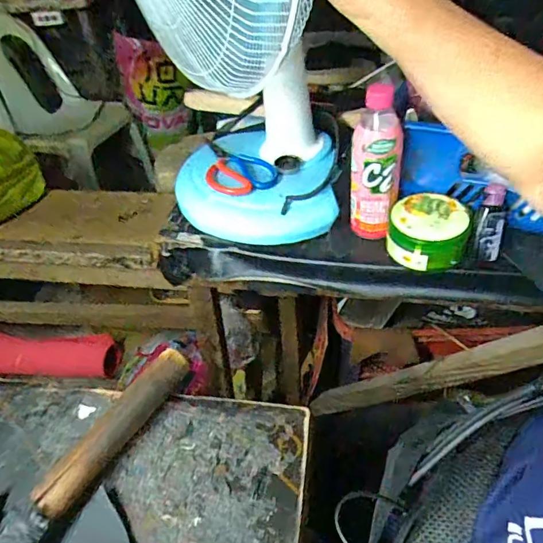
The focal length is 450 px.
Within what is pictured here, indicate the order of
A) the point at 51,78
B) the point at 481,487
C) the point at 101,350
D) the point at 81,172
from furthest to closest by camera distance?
the point at 51,78
the point at 81,172
the point at 101,350
the point at 481,487

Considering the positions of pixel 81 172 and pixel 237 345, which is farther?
pixel 81 172

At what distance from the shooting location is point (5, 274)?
1.030m

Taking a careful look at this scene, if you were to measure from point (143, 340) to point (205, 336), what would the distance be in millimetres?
558

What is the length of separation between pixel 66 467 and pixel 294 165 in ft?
1.706

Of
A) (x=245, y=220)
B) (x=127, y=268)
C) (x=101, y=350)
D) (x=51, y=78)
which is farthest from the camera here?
(x=51, y=78)

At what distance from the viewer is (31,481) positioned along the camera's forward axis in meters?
0.330

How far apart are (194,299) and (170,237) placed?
139 mm

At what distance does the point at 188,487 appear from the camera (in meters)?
0.318

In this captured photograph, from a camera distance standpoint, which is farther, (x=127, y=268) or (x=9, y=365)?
(x=9, y=365)

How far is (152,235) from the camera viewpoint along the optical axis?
0.950 metres

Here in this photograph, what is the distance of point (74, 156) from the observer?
1.680 meters

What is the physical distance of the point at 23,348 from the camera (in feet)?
4.299

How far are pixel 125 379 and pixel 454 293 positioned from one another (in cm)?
85.3

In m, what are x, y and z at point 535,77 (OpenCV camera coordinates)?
(0.190, -0.140, 0.326)

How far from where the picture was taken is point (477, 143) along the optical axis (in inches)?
14.28

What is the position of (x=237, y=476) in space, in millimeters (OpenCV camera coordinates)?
(-24, 146, 321)

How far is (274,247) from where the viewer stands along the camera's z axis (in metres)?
0.633

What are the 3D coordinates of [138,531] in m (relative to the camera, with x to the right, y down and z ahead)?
(-0.089, 0.172, 0.300)

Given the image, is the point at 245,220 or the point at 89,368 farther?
the point at 89,368

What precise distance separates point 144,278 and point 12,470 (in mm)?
651

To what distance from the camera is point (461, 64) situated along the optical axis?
329 millimetres

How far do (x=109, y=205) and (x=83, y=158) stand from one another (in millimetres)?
763
